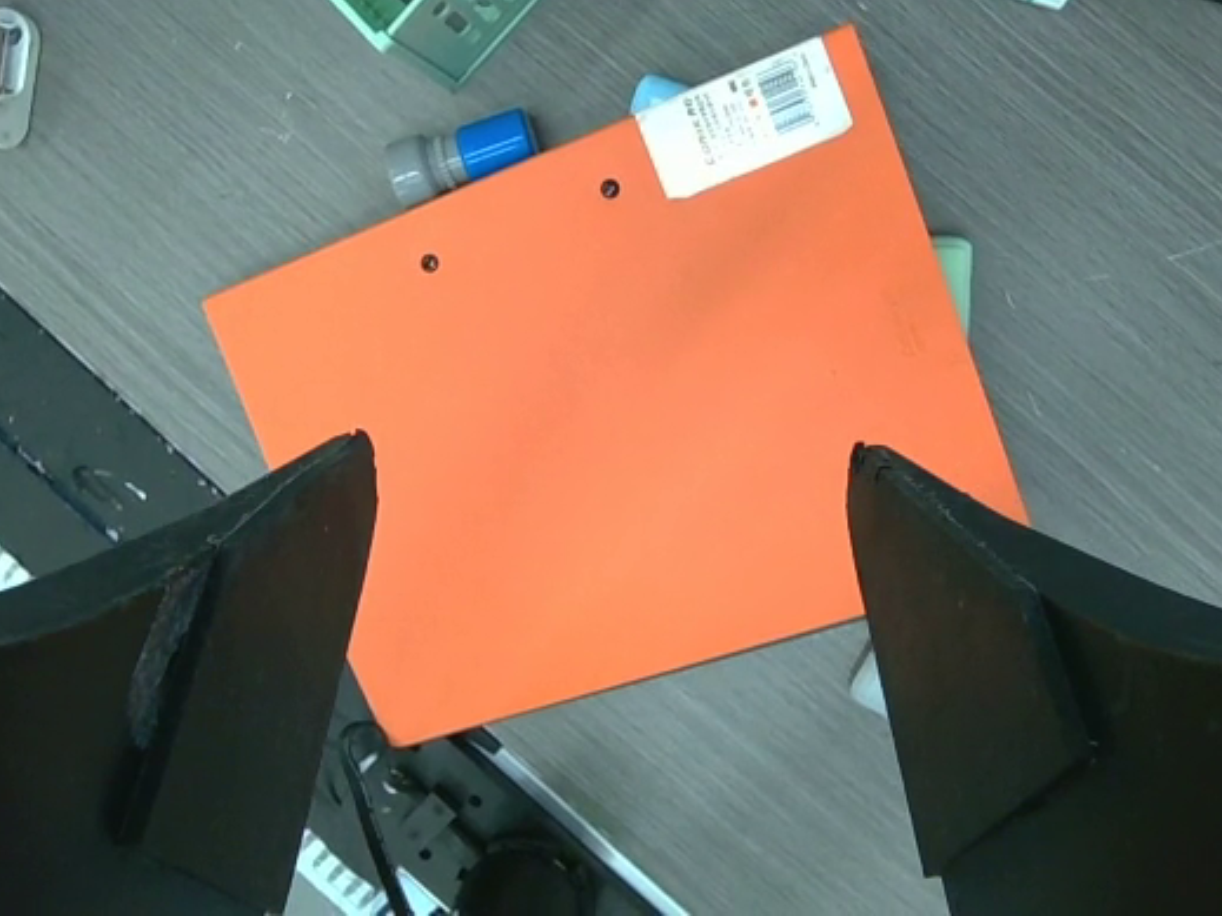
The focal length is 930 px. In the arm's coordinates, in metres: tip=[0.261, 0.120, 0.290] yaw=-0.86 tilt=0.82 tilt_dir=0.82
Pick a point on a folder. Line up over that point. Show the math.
Folder: pixel (613, 385)
Where the gripper would land: (683, 359)
Error right in the picture ≈ -0.030 m
Error up in the picture ≈ -0.011 m
Picture right, in the arm's axes = (cos(yaw), sin(yaw)) = (cos(-0.86), sin(-0.86)) = (0.652, -0.758)
Picture up, in the arm's axes = (-sin(yaw), cos(yaw)) = (0.758, 0.652)
Move = error right · picture right + error up · picture up = -0.030 · (0.652, -0.758) + (-0.011) · (0.758, 0.652) = (-0.028, 0.016) m
New position = tip + move = (0.261, 0.120) + (-0.028, 0.016) = (0.233, 0.136) m
Distance to move = √((-0.028)² + 0.016²) = 0.032 m
Already lined up (within 0.02 m)? 0.032 ≥ 0.02, so no
